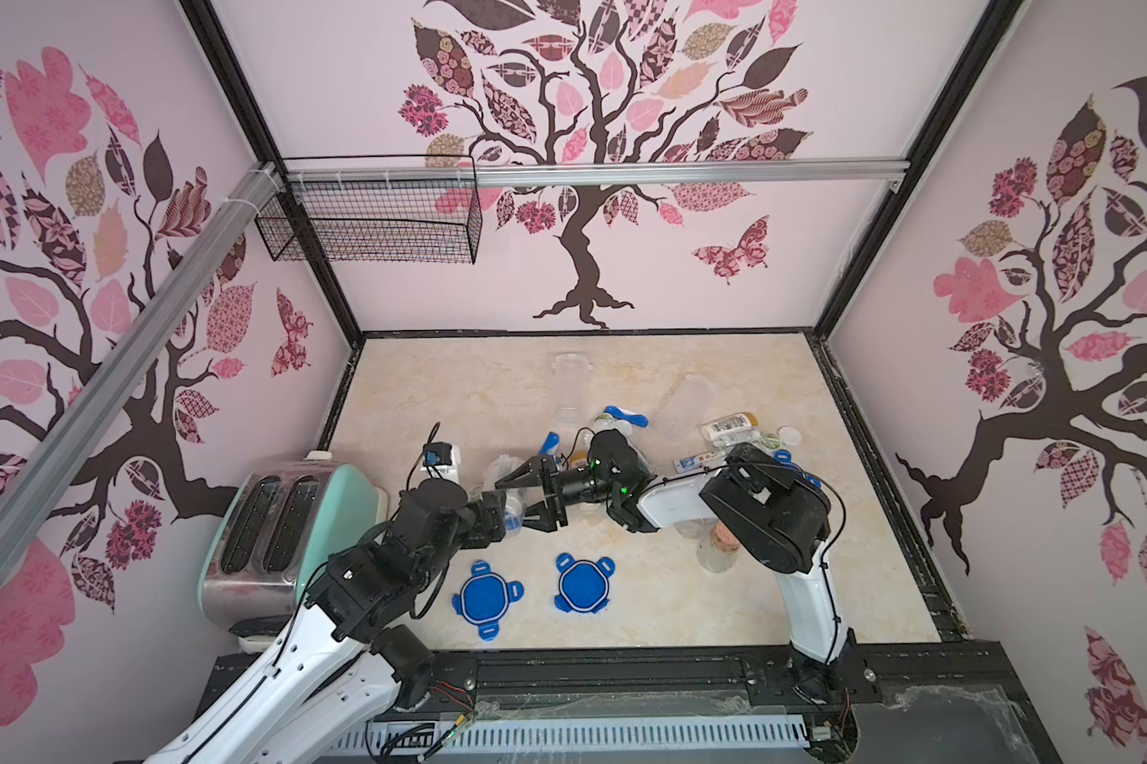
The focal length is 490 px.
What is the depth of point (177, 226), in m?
0.71
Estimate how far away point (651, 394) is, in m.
1.13
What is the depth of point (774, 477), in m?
0.56
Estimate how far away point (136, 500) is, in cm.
64.5
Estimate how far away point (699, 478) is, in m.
0.62
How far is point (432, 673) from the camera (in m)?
0.68
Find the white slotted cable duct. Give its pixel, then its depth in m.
(482, 731), 0.717 m
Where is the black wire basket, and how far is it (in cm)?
(425, 220), 81.8 cm
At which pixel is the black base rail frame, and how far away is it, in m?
(856, 700), 0.740 m
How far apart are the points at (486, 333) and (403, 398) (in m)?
0.27
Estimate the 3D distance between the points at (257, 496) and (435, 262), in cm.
48.4
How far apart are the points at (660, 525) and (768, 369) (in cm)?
61.8
